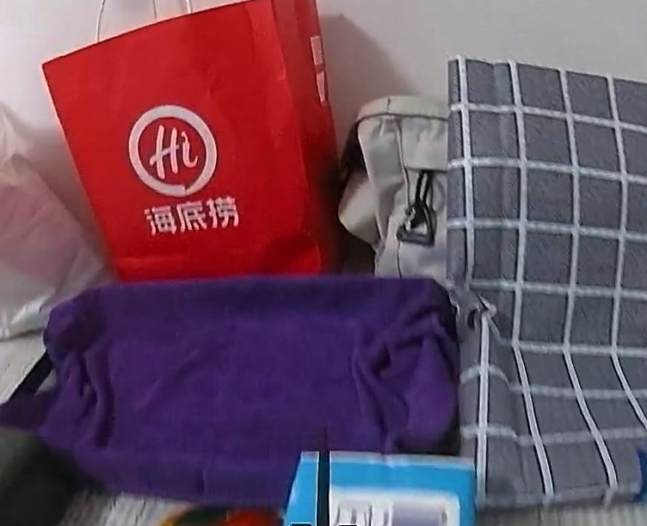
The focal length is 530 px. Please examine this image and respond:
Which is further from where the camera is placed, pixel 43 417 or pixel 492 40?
pixel 492 40

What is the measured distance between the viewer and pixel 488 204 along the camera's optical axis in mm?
351

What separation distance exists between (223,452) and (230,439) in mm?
12

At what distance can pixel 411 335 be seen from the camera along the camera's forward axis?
1.211 feet

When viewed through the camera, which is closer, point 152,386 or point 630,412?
point 630,412

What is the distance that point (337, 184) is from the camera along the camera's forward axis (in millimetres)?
517

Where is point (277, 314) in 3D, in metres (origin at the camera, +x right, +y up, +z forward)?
(-0.040, -0.044, 0.459)

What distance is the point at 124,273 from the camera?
0.535 metres

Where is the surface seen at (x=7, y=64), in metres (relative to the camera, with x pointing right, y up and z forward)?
(-0.380, 0.275, 0.547)

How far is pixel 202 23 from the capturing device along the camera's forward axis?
394mm

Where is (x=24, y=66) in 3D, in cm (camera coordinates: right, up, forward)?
(-35.4, 26.5, 54.8)

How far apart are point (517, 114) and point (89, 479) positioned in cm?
38.8

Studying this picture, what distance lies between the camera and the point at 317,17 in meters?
0.468

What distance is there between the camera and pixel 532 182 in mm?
347

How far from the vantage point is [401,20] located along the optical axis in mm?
480

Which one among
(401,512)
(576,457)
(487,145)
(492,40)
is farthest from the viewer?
(492,40)

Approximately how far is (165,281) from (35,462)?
0.233m

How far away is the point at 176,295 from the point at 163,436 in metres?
0.160

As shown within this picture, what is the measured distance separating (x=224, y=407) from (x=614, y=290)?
29.9cm

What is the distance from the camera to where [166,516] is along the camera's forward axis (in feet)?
0.965

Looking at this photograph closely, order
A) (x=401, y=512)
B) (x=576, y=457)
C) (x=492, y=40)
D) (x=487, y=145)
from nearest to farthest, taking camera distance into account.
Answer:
(x=401, y=512)
(x=576, y=457)
(x=487, y=145)
(x=492, y=40)

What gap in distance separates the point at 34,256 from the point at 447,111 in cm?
40.6

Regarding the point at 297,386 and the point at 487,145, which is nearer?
the point at 487,145
